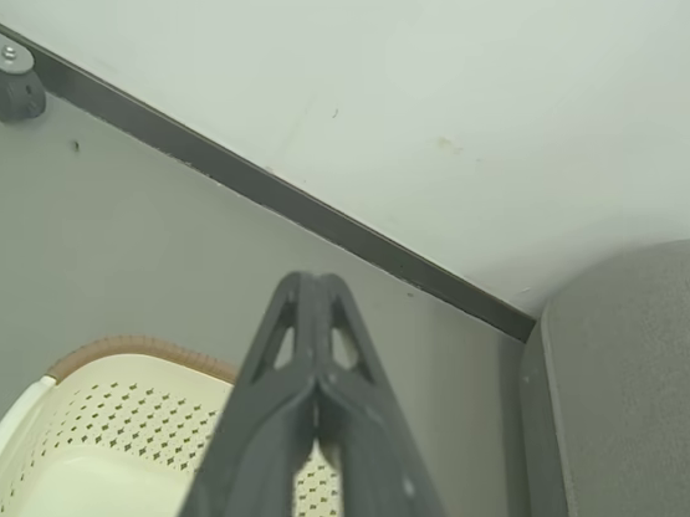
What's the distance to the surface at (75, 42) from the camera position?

Around 660mm.

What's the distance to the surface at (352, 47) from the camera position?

Around 632mm.

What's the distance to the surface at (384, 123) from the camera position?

Around 693mm.

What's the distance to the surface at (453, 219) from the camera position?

Around 781mm.

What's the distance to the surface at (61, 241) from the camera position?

Around 597mm.

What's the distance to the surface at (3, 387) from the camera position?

Around 491mm.

